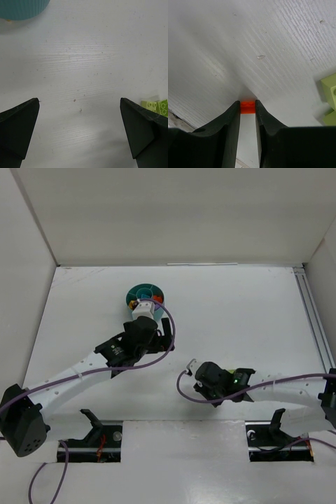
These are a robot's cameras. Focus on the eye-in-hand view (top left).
The teal dish at (13, 8) - right of the hand or not? True or false? False
